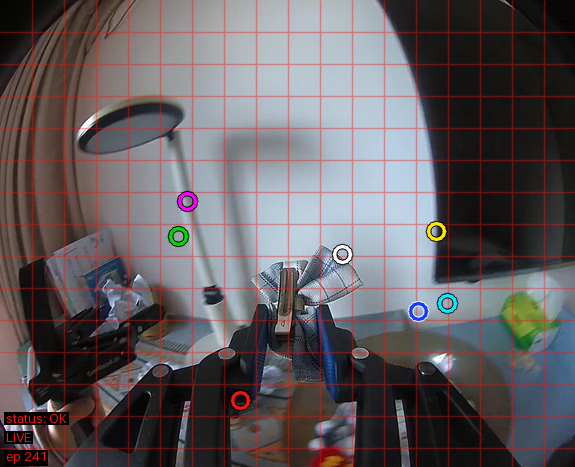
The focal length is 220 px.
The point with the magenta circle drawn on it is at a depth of 13 in.
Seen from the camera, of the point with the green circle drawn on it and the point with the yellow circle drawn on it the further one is the point with the green circle drawn on it.
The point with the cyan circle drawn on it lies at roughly 14 in from the camera.
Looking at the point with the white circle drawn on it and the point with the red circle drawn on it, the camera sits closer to the point with the red circle drawn on it.
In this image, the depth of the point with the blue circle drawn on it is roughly 15 in.
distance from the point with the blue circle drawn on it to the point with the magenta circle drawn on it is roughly 18 in
